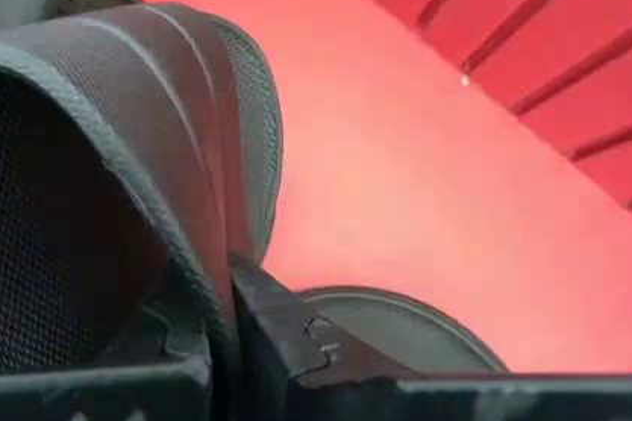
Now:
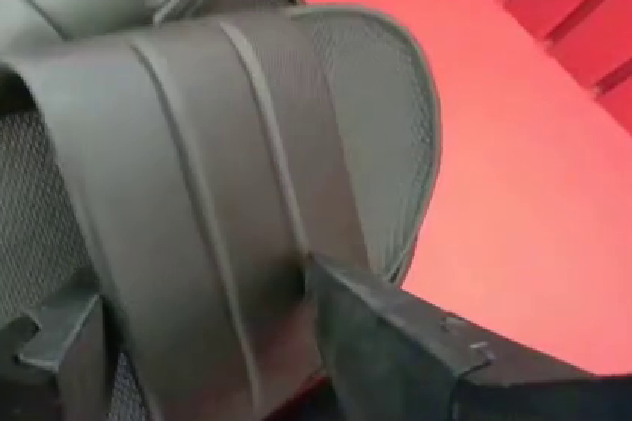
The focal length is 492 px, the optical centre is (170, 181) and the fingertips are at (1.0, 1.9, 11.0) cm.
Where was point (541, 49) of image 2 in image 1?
[413, 33]
